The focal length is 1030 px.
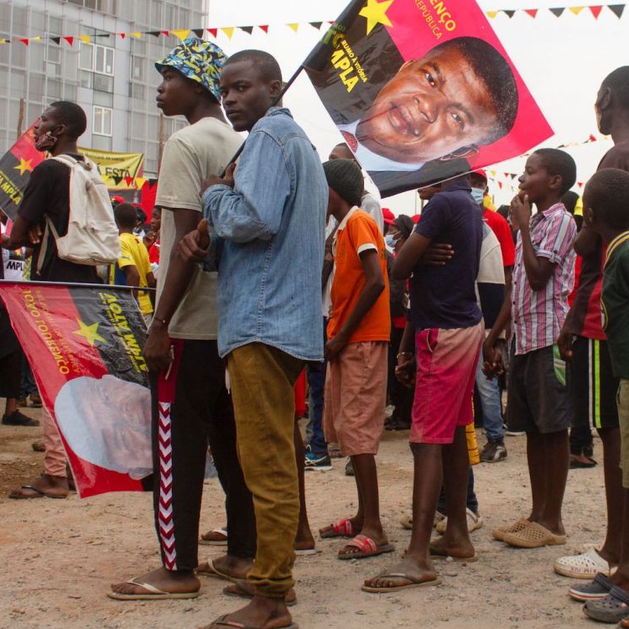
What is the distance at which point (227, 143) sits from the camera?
4317 mm

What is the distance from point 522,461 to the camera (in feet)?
25.6

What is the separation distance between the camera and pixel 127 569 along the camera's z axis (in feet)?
15.4

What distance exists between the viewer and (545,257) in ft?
17.0

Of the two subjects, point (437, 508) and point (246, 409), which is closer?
point (246, 409)

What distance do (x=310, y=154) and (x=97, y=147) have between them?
39640 millimetres

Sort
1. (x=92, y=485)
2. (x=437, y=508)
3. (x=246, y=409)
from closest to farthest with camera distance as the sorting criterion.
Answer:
1. (x=246, y=409)
2. (x=92, y=485)
3. (x=437, y=508)

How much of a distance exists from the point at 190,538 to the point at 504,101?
7.35ft

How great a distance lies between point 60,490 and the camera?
20.4 feet

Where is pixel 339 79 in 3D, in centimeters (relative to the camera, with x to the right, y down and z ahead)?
(10, -99, 427)

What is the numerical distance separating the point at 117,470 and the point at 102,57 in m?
40.9

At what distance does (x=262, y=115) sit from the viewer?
4.04 meters

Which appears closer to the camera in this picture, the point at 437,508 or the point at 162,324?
the point at 162,324

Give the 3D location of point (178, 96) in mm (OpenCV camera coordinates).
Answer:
(-583, -931, 4372)

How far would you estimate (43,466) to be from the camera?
23.3ft

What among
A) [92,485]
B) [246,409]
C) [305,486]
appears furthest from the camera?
[305,486]

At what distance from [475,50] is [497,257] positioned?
8.09 ft

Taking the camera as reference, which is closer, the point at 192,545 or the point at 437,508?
the point at 192,545

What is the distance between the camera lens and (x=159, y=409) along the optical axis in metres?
4.21

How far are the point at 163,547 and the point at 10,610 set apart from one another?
63 cm

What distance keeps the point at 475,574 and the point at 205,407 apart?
1485 millimetres

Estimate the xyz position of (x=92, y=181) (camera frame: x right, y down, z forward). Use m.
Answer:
(-1.32, -0.79, 6.10)

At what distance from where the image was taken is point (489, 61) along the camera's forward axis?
14.2ft
